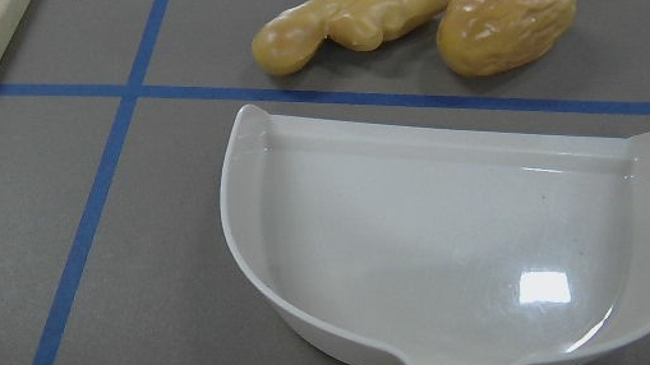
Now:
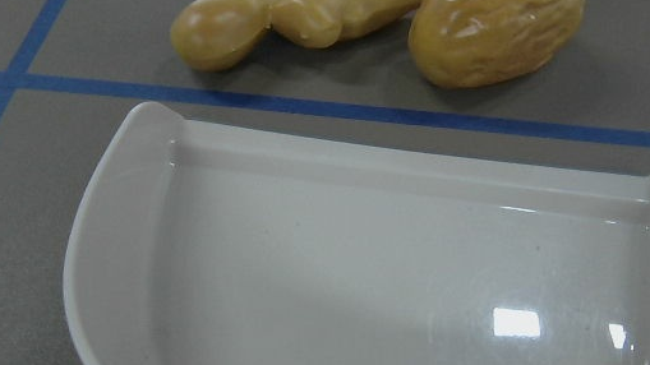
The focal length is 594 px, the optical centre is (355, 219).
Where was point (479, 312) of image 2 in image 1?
[500, 245]
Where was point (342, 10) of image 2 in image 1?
[383, 20]
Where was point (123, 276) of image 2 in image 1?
[244, 231]
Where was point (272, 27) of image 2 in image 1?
[329, 37]
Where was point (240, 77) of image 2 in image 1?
[306, 77]
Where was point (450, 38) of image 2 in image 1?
[469, 40]
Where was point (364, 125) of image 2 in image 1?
[405, 110]
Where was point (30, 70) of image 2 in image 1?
[145, 82]
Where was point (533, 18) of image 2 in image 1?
[533, 20]
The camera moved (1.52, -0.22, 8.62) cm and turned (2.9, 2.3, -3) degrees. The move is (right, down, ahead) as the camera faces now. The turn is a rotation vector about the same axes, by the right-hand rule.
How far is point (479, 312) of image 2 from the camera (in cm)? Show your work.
In image 1: (500, 245)
Lens distortion: small
With the camera's turn undone = (500, 245) rotated by (-2.9, -2.3, 3) degrees = (473, 282)
Shift in y = 282 - 312 = -30 px
Pixels from centre = 282 - 219 = 63 px
Depth = (focal length × move down - pixels from centre × move ahead) / shift = (594 × (-0.22) - 63 × 8.62) / (-30) = (-130.68 - 543.06) / (-30) = -673.74 / (-30) = 22.5 cm
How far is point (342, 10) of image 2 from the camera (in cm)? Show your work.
In image 1: (383, 20)
Lens distortion: small
With the camera's turn undone = (383, 20) rotated by (-2.9, -2.3, 3) degrees = (368, 54)
Shift in y = 54 - 10 = 44 px
Pixels from centre = 54 - 219 = -165 px
Depth = (focal length × move down - pixels from centre × move ahead) / shift = (594 × (-0.22) - (-165) × 8.62) / 44 = (-130.68 - (-1422.3)) / 44 = 1291.62 / 44 = 29.4 cm
